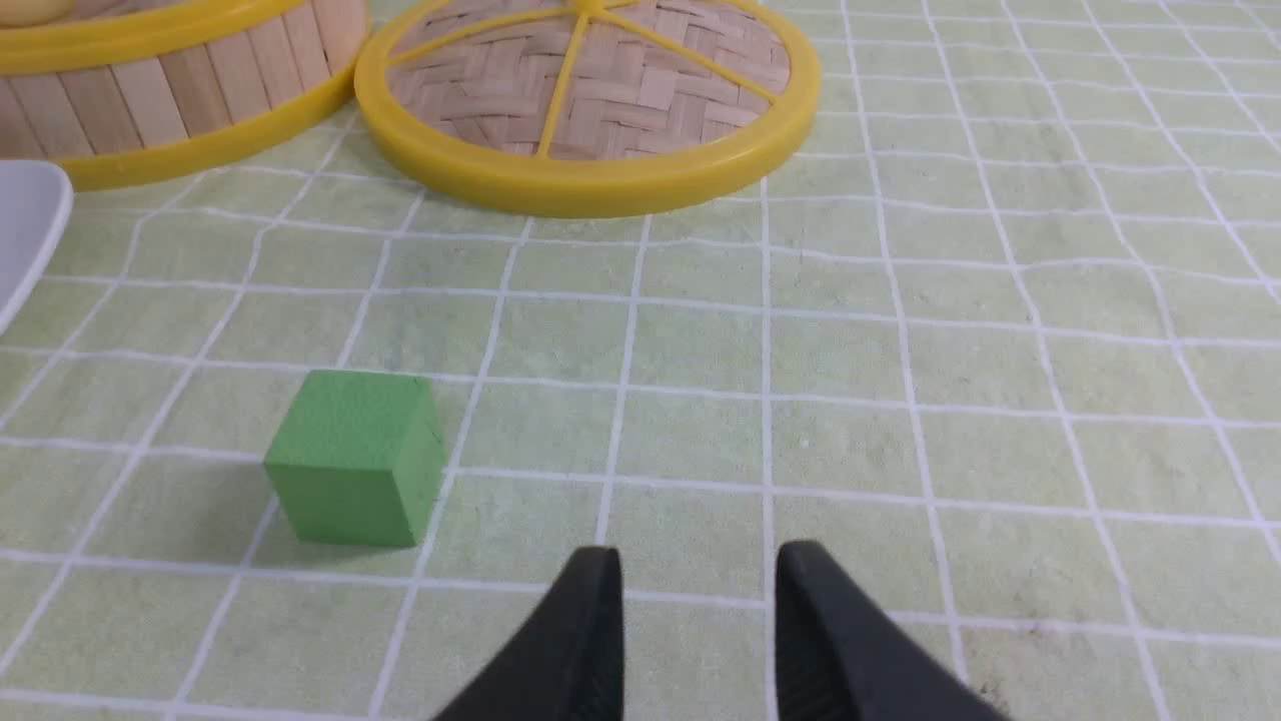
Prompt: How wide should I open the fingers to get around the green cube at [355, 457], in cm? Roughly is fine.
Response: About 5 centimetres, judging by the image.

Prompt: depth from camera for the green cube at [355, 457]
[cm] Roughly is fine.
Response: Maybe 23 centimetres.

